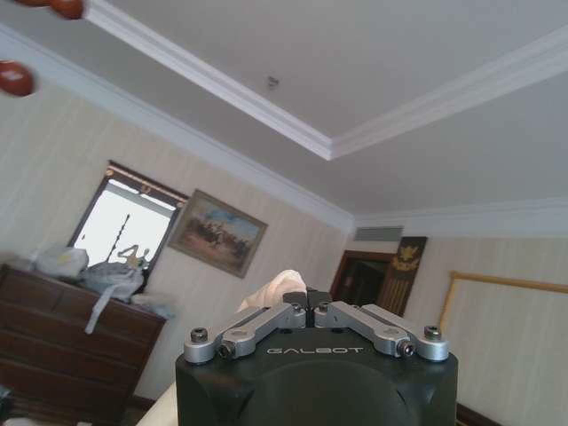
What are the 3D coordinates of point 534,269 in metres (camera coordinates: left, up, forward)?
(-1.465, -0.305, 2.042)

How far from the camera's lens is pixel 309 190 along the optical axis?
3787 millimetres

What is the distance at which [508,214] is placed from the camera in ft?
7.668

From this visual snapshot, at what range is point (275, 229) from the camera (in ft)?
12.105

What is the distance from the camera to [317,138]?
9.029 feet

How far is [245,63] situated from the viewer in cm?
220.3

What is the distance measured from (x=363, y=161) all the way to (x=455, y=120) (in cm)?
89.2

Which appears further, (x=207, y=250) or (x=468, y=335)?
(x=207, y=250)

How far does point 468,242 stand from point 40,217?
11.108ft

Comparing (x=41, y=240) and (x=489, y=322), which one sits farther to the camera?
(x=41, y=240)

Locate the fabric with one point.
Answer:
(277, 287)

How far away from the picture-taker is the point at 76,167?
299.5 cm

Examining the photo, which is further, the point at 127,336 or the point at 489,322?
the point at 127,336

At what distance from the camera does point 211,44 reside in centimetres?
214.6

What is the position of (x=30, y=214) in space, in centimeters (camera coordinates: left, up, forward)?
(209.7, 2.7, 284.8)

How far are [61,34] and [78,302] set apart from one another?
1947 mm

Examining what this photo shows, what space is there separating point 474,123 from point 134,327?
2646 millimetres

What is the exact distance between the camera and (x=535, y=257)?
206.6 cm
